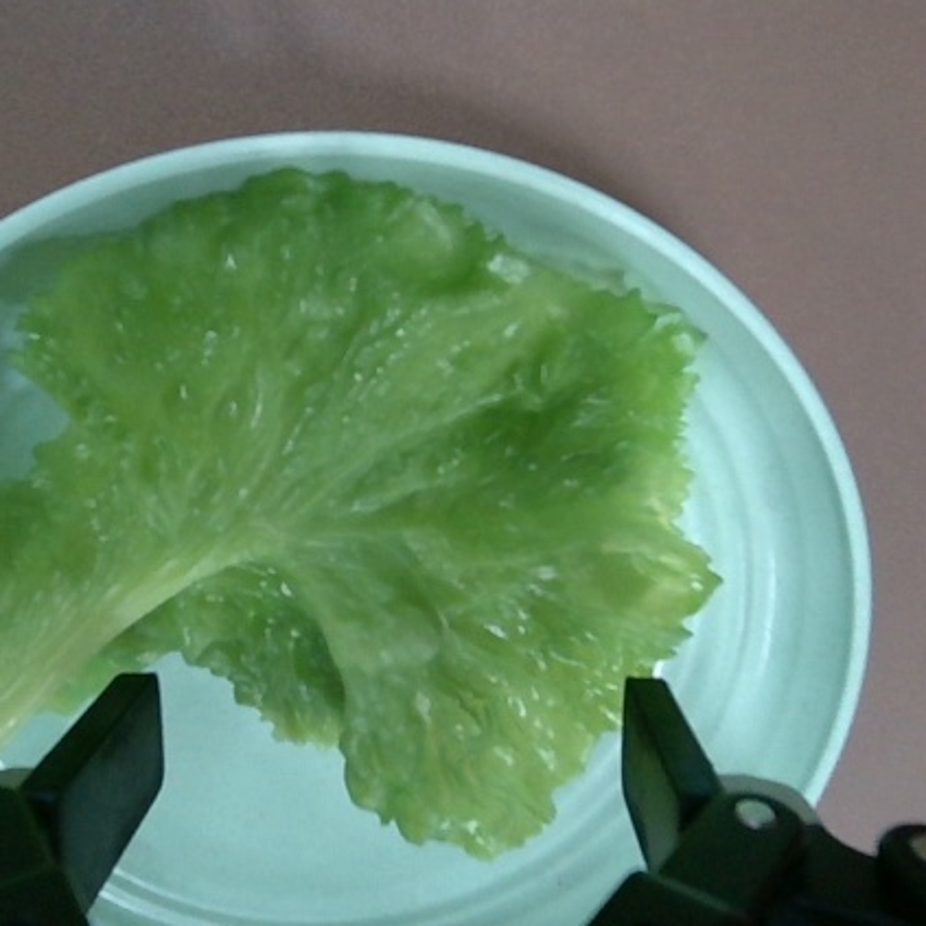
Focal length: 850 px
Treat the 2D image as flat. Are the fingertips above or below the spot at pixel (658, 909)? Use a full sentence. In the 2D image, the fingertips are above the spot at pixel (658, 909).
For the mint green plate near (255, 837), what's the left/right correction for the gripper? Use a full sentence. Measured sideways from the fingers, the position of the mint green plate near (255, 837) is 3.1cm to the left.
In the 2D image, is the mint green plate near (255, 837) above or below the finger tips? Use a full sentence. In the 2D image, the mint green plate near (255, 837) is below the finger tips.
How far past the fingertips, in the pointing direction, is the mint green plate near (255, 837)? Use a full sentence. The along-axis distance from the fingertips to the mint green plate near (255, 837) works out to 1.8cm.
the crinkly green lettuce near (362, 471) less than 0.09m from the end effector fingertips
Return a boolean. true
